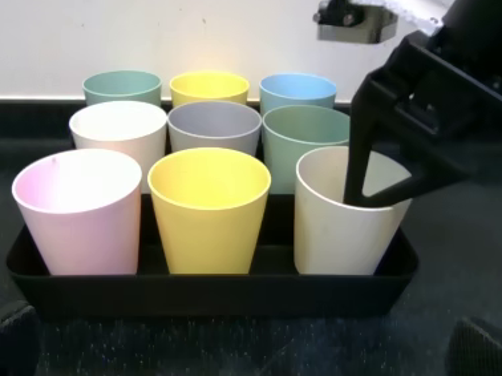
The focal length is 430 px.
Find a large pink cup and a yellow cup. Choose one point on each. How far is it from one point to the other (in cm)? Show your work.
Large pink cup: at (75, 190), depth ≈ 27.9 cm
Yellow cup: at (210, 182), depth ≈ 29.3 cm
Offset in the image plane ≈ 8.8 cm
Depth offset = 29.3 − 27.9 = 1.4 cm
Total distance = √(offset in the image plane² + depth offset²) = √(8.8² + 1.4²) = 8.9 cm
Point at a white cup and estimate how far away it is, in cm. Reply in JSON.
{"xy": [343, 231], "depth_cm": 25.3}
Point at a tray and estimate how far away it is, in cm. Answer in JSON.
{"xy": [272, 291], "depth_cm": 26.2}
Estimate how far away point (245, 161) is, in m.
0.283
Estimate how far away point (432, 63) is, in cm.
20.1
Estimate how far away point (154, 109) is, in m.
0.349
